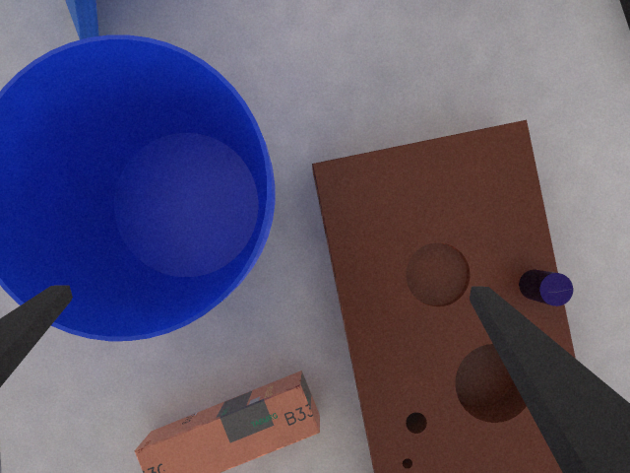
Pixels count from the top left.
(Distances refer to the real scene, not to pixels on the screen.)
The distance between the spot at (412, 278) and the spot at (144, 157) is 16.2 centimetres.
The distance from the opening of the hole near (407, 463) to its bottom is 0.6 centimetres.
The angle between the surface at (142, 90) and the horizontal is 81°.
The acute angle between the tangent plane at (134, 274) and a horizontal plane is 74°.
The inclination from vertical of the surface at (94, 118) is 10°.
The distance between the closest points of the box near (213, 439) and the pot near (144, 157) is 6.1 centimetres.
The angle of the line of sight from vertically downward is 0°.
